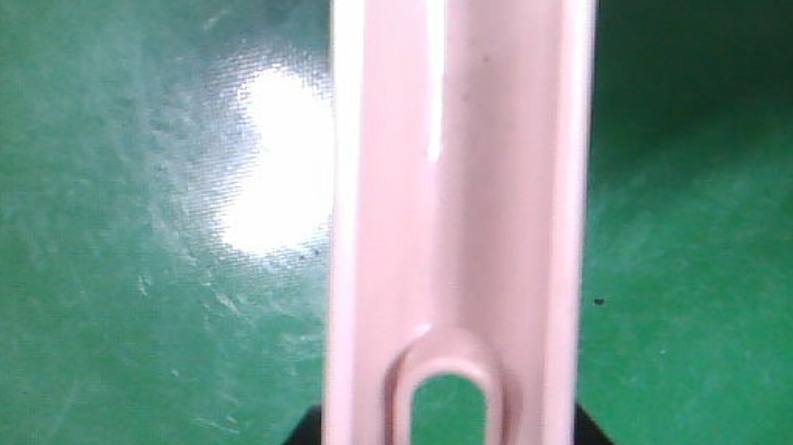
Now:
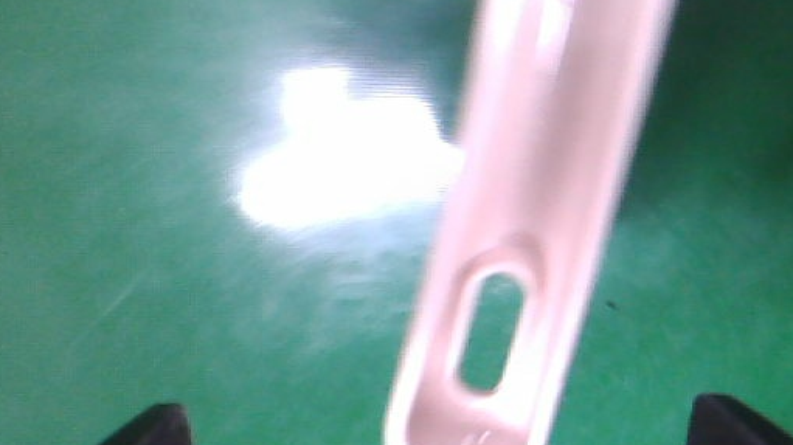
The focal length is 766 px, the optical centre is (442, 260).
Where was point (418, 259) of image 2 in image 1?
hidden
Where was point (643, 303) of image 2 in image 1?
[633, 290]
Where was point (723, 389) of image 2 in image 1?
[743, 363]
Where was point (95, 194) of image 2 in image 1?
[5, 307]
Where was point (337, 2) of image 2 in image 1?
[212, 37]
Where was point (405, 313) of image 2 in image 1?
hidden
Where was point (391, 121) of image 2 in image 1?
[308, 156]
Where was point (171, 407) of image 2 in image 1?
on the gripper
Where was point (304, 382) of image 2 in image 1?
out of view
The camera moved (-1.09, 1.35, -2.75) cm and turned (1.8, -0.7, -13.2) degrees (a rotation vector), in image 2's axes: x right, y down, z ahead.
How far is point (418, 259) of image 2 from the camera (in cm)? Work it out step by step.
Match in image 1: hidden, so can't triangulate
Depth by eye: about 24.3 cm
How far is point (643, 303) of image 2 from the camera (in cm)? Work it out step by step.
Match in image 1: (633, 290)
Lens distortion: small
Corrected for the turn = (633, 290) rotated by (-1.8, 0.7, 13.2) degrees = (629, 358)
Disparity in y = 358 - 303 = 55 px
Pixels from centre = 358 - 260 = 98 px
Depth = (focal length * move down - pixels from centre * move ahead) / disparity = (766 * 1.35 - 98 * (-2.75)) / 55 = (1034.1 - (-269.5)) / 55 = 1303.6 / 55 = 23.7 cm
